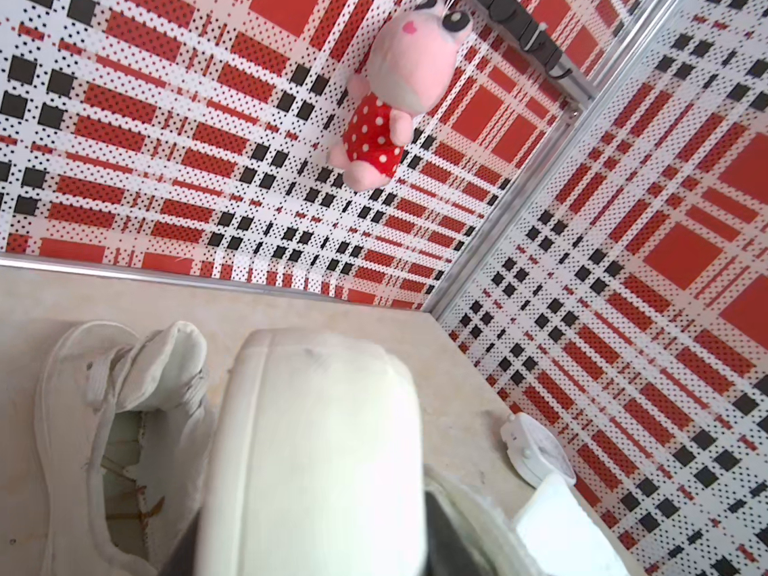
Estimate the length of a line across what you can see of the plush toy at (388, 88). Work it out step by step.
Actual span ≈ 8.0 cm
Edge pixels: (364, 74), (425, 110)
Apparent span = √((425 − 364)² + (110 − 74)²) = 71 px
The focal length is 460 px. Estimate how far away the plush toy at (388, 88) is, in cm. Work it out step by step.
Depth = focal length × actual span ÷ apparent span = 460 × 8.0 ÷ 71 = 51.8 cm
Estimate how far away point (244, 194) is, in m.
0.607
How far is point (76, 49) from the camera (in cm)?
41.4
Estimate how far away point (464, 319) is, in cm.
91.2
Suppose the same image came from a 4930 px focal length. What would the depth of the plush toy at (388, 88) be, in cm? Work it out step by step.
Depth = focal length × actual span ÷ apparent span = 4930 × 8.0 ÷ 71 = 555.5 cm
